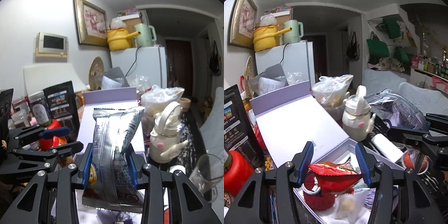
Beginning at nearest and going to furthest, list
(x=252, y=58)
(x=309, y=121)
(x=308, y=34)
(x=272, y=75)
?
(x=309, y=121), (x=272, y=75), (x=252, y=58), (x=308, y=34)

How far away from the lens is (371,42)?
1.453m

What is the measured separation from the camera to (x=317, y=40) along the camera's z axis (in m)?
2.993

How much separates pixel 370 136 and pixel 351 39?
7.212 feet

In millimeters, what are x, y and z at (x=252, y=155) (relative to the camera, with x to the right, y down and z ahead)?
(-235, 121, 212)

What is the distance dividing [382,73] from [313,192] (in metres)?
0.905

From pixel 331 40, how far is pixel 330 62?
84.2cm

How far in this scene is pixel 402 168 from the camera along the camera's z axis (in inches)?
8.05

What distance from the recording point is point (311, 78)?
90.0 centimetres

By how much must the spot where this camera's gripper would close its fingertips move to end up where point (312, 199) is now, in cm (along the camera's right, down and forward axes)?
(-4.5, 13.9, 3.1)

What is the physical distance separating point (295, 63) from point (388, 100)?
2.839 ft

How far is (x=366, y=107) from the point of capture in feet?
1.039

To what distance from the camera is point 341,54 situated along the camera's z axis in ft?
9.151

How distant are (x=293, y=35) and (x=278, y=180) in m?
0.978

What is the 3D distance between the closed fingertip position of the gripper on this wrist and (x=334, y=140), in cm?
17.1

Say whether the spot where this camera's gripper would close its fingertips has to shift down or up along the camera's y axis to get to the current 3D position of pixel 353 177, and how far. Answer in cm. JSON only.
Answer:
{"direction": "down", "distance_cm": 1.8}

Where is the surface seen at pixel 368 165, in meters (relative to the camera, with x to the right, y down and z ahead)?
(0.027, 0.043, 0.077)

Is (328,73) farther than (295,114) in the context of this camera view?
Yes

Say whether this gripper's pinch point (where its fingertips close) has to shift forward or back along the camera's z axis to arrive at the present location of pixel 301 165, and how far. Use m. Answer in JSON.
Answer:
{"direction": "back", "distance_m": 0.054}

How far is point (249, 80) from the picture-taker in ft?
1.195

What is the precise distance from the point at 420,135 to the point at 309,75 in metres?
0.926

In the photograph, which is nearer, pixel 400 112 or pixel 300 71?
pixel 400 112

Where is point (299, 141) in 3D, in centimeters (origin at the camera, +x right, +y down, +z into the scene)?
(-9.6, 7.8, 26.1)

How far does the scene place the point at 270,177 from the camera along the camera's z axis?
58 millimetres

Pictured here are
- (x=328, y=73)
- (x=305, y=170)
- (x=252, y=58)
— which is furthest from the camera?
(x=328, y=73)

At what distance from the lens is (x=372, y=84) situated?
85.3 centimetres
